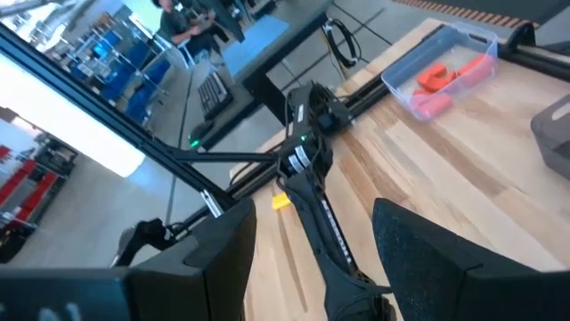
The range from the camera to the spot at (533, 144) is 45.5 cm.
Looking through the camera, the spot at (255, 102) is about 112.1 cm away.
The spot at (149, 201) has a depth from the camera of 339.0 cm.
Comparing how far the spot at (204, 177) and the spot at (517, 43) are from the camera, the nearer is the spot at (517, 43).
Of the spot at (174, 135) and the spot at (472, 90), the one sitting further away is the spot at (174, 135).
